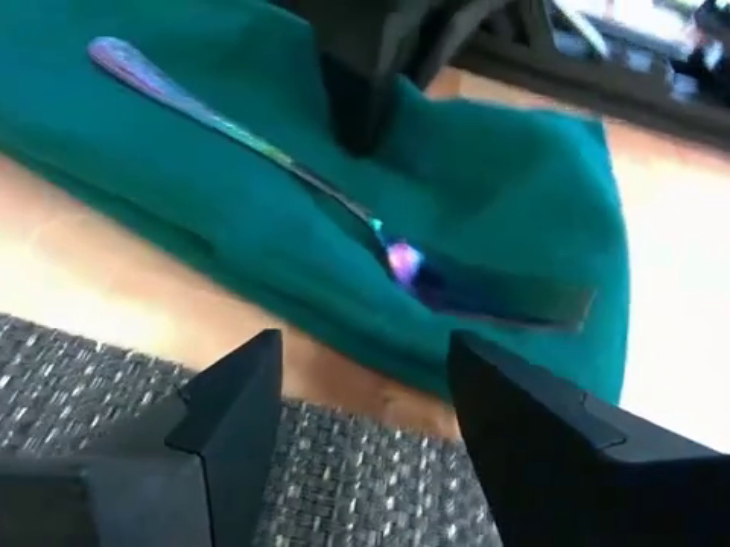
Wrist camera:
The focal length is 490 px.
Work out how far pixel (x=499, y=210) is from pixel (x=242, y=298).
A. 4.0 centimeters
B. 8.7 centimeters
C. 1.8 centimeters
Answer: B.
Say how far pixel (x=523, y=263) is from pixel (x=163, y=243).
A. 10.7 centimeters
B. 6.1 centimeters
Answer: A.
depth from camera for pixel (x=499, y=210)
A. 10.6 centimeters
B. 16.3 centimeters
Answer: B.
How much depth separates pixel (x=163, y=243) from pixel (x=466, y=26)?
A. 2.7 centimeters
B. 1.4 centimeters
Answer: A.
Of pixel (x=8, y=204) and pixel (x=523, y=263), which has the smaller depth?
A. pixel (x=8, y=204)
B. pixel (x=523, y=263)
Answer: A.
